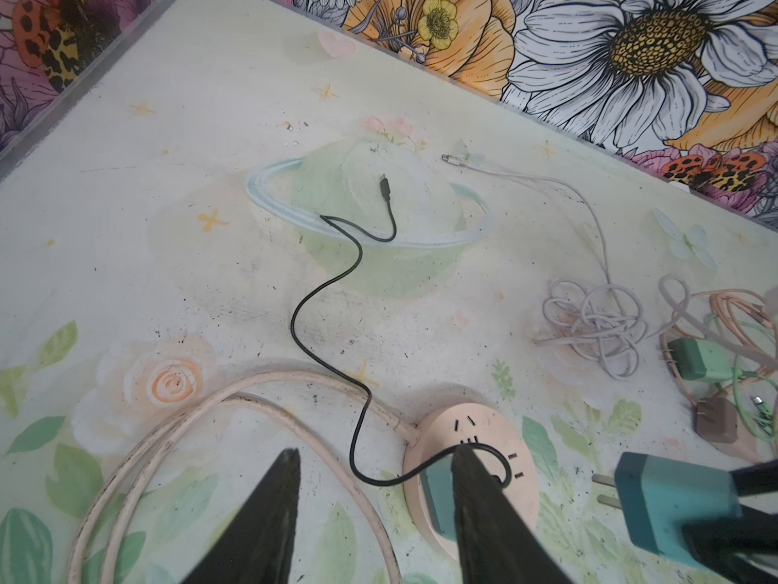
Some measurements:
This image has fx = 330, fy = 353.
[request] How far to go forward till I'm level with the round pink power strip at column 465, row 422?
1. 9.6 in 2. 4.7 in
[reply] 2.
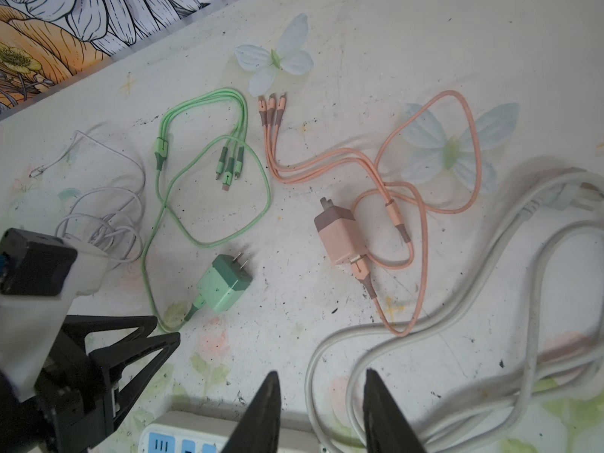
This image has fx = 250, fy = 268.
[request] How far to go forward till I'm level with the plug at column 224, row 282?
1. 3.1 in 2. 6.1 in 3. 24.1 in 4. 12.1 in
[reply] 2.
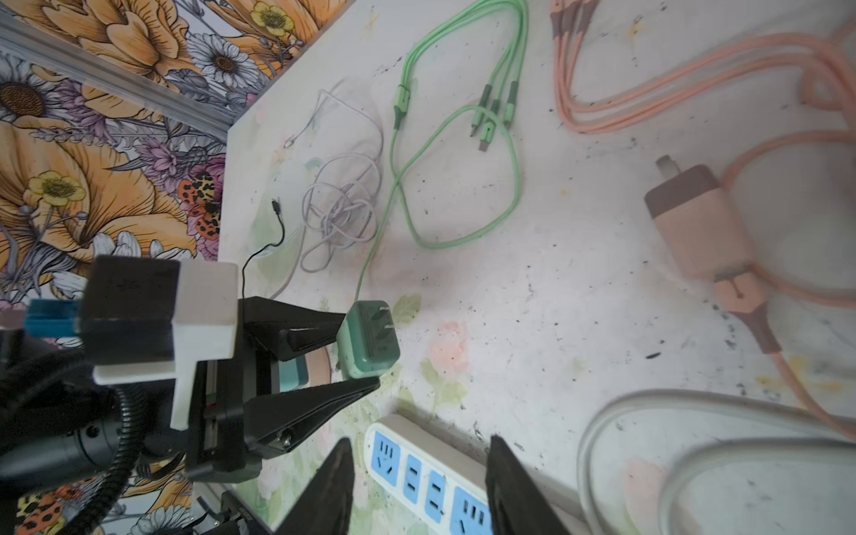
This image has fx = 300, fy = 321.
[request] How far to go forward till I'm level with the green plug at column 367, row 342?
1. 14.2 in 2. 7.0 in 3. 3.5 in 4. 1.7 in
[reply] 3.
